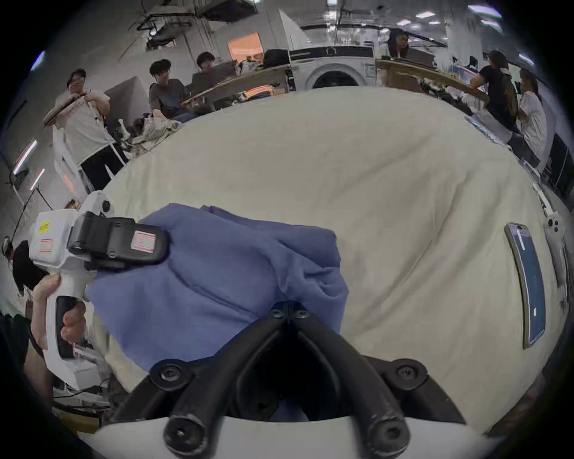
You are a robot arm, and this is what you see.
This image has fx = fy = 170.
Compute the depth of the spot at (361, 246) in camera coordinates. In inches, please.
5.0 inches.
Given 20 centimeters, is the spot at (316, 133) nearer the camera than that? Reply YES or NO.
NO
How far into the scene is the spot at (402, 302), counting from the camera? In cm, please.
Maybe 9.5 centimeters.
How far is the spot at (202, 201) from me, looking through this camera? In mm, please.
I'd estimate 208 millimeters.
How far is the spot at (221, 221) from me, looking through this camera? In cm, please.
14.0 centimeters or so.
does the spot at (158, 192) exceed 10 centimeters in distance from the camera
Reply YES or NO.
YES
